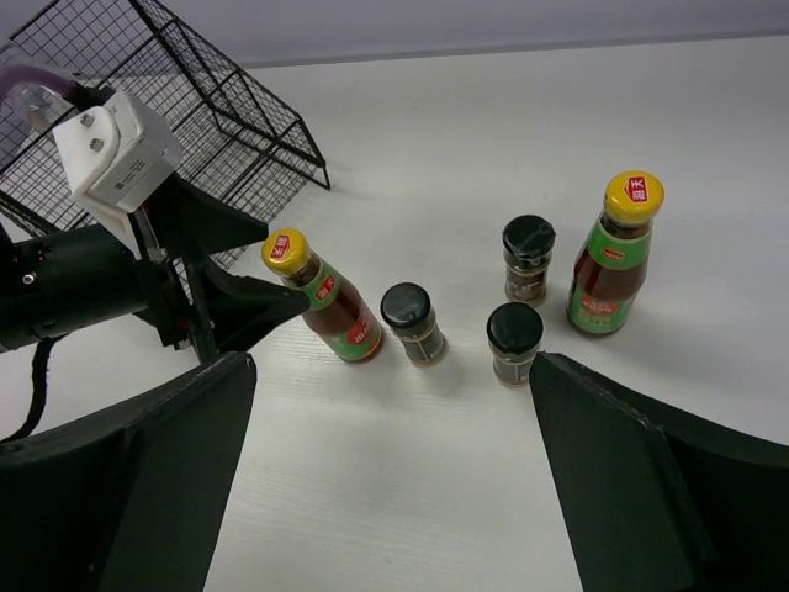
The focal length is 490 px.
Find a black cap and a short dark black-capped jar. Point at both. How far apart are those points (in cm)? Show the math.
Black cap: at (513, 323), depth ~ 36.0 cm
Short dark black-capped jar: at (407, 308), depth ~ 38.4 cm
Offset in the image plane ~ 7.8 cm
Depth offset = 38.4 - 36.0 = 2.4 cm
Total distance = sqrt(offset in the image plane**2 + depth offset**2) = sqrt(7.8**2 + 2.4**2) = 8.2 cm
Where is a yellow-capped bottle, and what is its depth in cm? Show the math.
Position in the image: (609, 276)
Edge pixels: (587, 240), (646, 265)
Size in the image = sqrt((646 - 587)**2 + (265 - 240)**2) = 64 px
True size ~ 4.4 cm
Distance from the camera = focal length * true size / size in the image = 490 * 4.4 / 64 = 33.7 cm
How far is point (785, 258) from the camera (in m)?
0.434
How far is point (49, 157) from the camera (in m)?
0.756
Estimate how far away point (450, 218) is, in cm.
53.5
